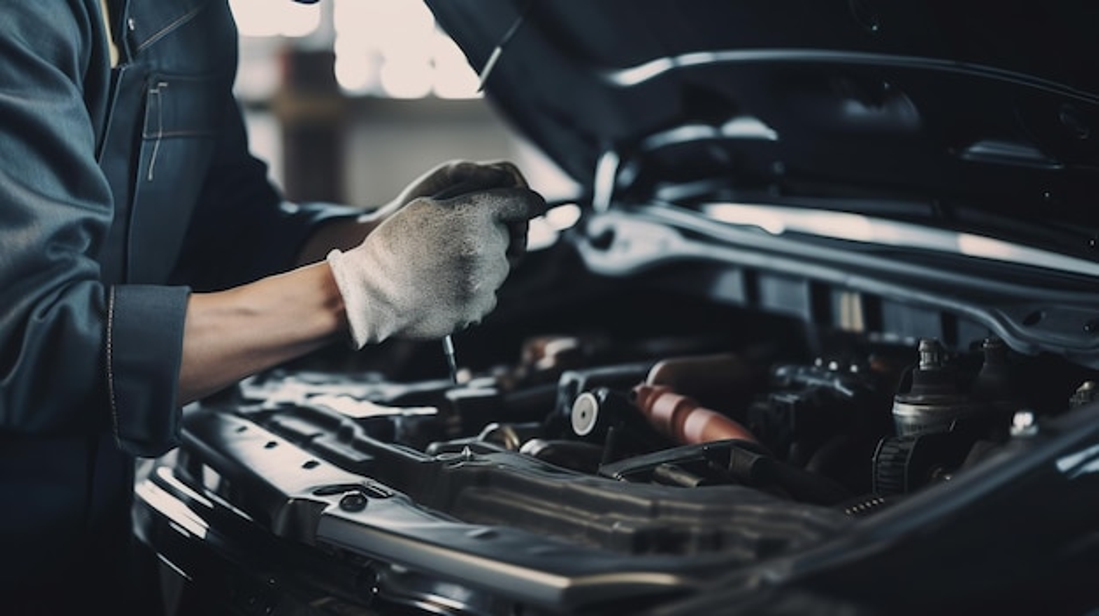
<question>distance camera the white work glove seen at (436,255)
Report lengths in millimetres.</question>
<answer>About 1418 mm from the camera.</answer>
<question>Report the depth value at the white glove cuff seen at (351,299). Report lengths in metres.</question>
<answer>1.396 m from the camera.</answer>
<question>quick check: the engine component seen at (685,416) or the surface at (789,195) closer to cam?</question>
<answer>Pretty sure it's the engine component seen at (685,416).</answer>
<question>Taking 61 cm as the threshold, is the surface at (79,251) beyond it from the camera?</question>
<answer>yes</answer>
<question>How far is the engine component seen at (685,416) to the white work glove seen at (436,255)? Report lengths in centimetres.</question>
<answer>24.7 cm or so.</answer>
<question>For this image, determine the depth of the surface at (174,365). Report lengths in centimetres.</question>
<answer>The depth is 136.3 cm.</answer>
